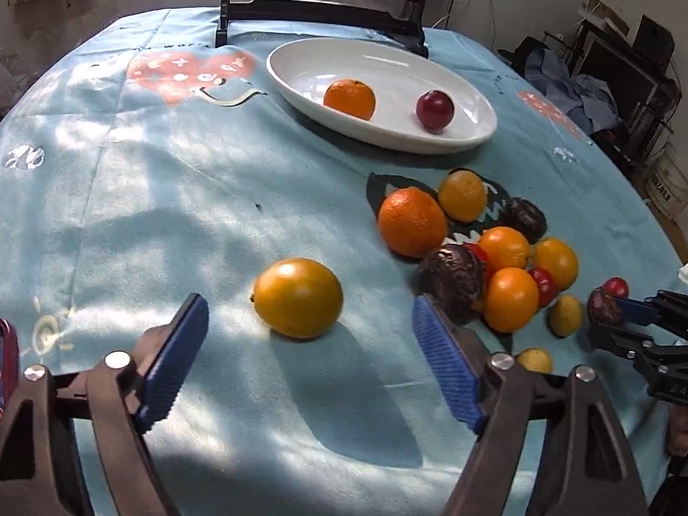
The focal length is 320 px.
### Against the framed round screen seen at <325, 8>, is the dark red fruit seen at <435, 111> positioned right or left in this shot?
right

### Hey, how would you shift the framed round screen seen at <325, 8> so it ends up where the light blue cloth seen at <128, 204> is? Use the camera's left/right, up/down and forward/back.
14.7 cm to the left, 34.6 cm down and 28.1 cm back

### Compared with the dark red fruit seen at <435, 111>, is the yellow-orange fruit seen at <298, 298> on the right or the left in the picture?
left

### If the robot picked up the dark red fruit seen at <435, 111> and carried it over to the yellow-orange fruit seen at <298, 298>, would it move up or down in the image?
down

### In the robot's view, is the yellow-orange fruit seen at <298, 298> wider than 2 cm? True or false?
true

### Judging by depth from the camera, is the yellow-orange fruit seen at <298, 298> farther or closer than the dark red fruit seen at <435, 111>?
closer

